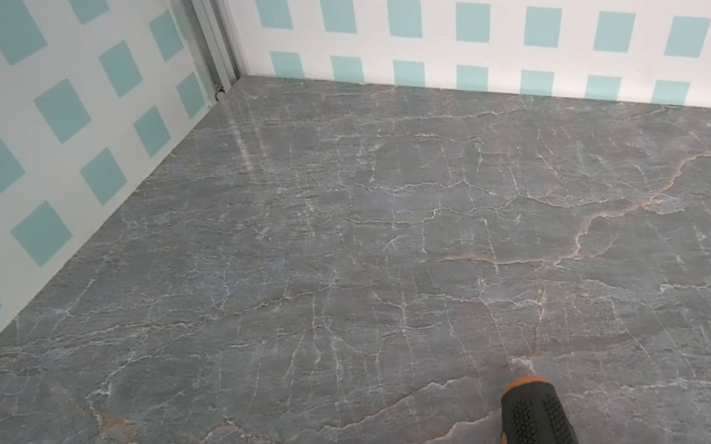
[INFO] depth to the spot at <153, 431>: 22.1 centimetres
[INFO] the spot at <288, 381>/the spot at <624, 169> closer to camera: the spot at <288, 381>
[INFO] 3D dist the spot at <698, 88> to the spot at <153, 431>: 45.1 centimetres
